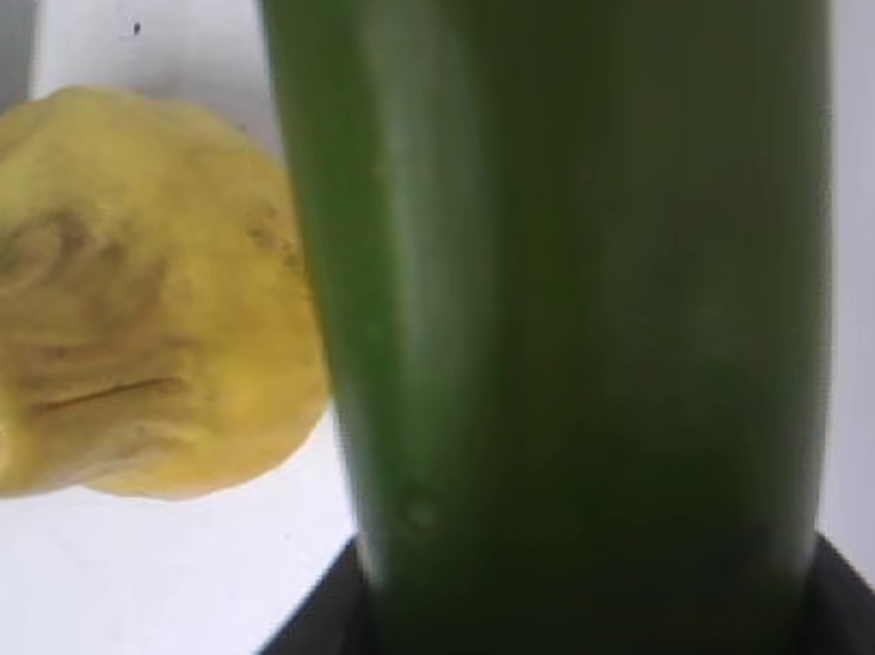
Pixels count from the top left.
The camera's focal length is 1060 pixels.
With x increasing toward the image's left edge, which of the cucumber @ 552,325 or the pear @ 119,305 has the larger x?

the pear

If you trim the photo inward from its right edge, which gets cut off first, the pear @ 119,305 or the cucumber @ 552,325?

the cucumber

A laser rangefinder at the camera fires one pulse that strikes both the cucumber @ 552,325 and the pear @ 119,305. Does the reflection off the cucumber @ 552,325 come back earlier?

yes

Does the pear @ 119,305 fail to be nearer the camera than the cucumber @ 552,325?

yes

